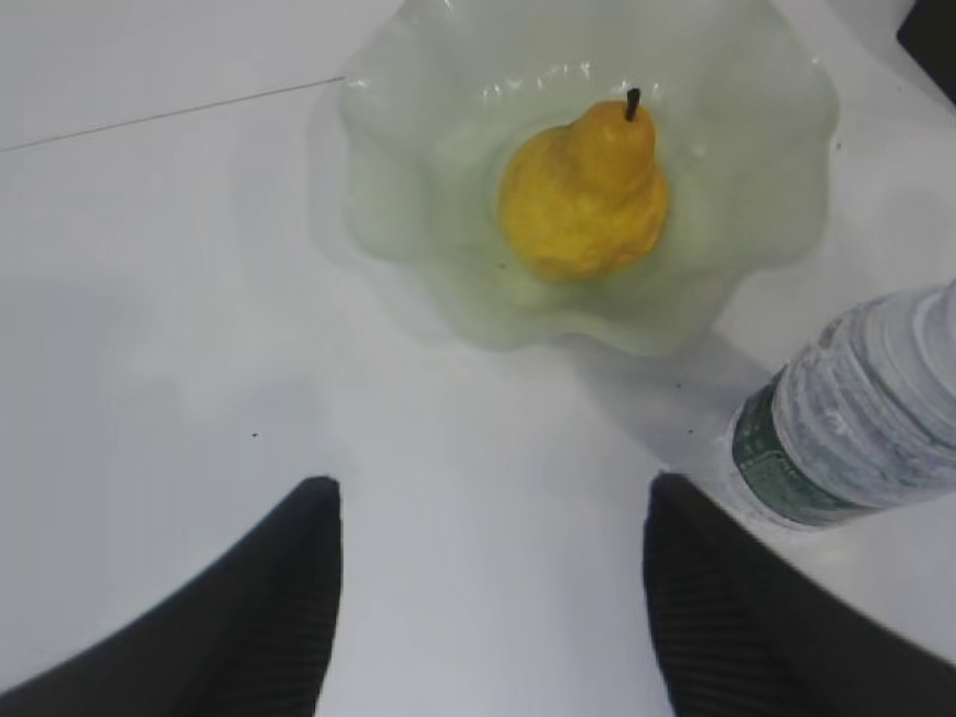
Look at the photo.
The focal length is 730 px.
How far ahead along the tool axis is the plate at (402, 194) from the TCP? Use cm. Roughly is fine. 25 centimeters.
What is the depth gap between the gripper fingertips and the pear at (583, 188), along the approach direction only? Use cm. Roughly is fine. About 20 centimeters.
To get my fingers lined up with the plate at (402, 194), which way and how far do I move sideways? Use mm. 40 millimeters left, roughly.
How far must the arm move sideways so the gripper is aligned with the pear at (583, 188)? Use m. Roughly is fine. Roughly 0.04 meters right for the pear at (583, 188).
